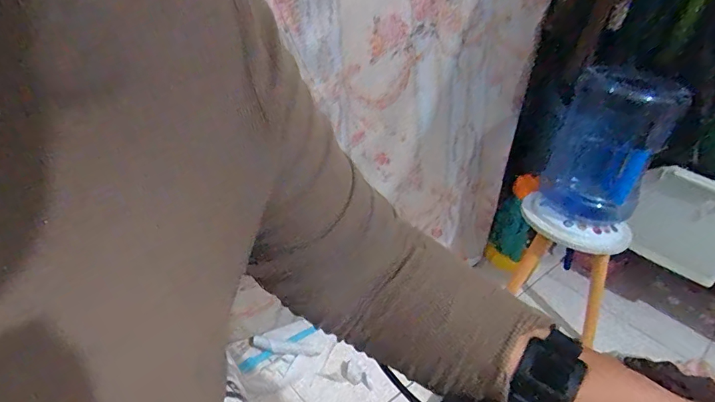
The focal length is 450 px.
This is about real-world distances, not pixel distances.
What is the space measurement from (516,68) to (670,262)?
0.594 metres

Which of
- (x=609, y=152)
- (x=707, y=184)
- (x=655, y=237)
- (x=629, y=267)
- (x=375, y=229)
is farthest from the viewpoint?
(x=629, y=267)

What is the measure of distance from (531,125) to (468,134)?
0.500 ft

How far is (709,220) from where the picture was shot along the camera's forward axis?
3.108 feet

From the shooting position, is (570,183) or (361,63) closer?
(361,63)

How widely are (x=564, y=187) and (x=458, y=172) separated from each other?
266 millimetres

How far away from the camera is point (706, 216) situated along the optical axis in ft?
3.122

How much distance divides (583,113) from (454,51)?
0.925 feet

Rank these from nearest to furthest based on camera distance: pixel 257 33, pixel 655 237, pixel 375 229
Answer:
1. pixel 257 33
2. pixel 375 229
3. pixel 655 237

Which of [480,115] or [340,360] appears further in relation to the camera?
[480,115]

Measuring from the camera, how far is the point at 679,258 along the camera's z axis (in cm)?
103.2

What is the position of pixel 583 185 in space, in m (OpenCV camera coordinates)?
(0.466, -0.031, 0.921)

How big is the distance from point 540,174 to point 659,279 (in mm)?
542

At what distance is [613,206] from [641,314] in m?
0.585

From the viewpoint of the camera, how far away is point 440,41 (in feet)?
2.750

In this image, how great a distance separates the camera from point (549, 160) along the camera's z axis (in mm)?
1046

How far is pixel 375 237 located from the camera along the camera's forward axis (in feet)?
1.003

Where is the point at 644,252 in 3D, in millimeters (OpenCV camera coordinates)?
(710, 128, 1102)

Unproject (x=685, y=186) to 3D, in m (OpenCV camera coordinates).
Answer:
(0.711, -0.031, 0.967)

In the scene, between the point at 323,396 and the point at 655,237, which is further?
the point at 655,237

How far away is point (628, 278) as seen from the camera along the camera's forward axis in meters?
1.353

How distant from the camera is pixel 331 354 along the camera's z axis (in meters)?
0.942

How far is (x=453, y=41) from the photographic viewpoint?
0.833 metres
